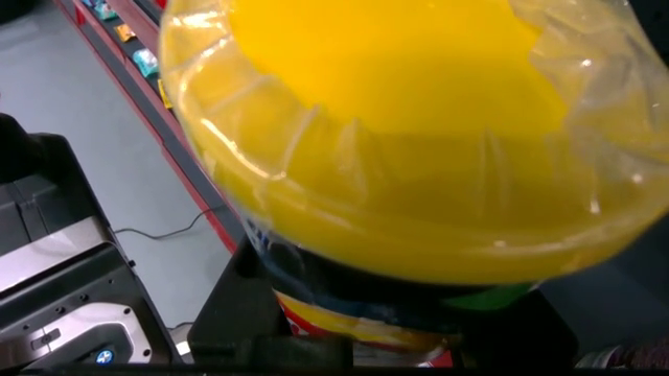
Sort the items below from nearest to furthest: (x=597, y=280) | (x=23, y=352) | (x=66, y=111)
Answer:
1. (x=597, y=280)
2. (x=23, y=352)
3. (x=66, y=111)

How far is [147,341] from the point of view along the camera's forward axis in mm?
398

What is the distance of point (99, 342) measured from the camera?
398mm

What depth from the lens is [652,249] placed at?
285 millimetres

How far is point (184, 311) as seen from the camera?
3.762 feet

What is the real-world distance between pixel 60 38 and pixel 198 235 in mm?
1551

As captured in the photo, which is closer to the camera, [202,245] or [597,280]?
[597,280]

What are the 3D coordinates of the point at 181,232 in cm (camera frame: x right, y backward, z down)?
(-55.7, -128.3, 16.0)

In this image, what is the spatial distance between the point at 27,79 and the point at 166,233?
49.20 inches

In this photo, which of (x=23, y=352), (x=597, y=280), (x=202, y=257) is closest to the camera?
(x=597, y=280)

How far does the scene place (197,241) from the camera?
126.0 cm

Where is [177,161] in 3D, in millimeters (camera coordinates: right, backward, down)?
(-599, -1340, -109)

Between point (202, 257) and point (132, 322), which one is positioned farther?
point (202, 257)

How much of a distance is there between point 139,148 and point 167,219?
0.395 m

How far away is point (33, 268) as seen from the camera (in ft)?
1.376

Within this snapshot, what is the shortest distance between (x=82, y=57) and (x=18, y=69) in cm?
31.7

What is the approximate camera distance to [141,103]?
1503mm

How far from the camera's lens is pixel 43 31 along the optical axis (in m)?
1.937

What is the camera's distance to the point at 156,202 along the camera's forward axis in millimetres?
1355

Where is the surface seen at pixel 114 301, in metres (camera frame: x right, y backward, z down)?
(-0.265, -0.422, 0.137)

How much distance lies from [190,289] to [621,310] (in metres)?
1.181

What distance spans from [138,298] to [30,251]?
0.145 m
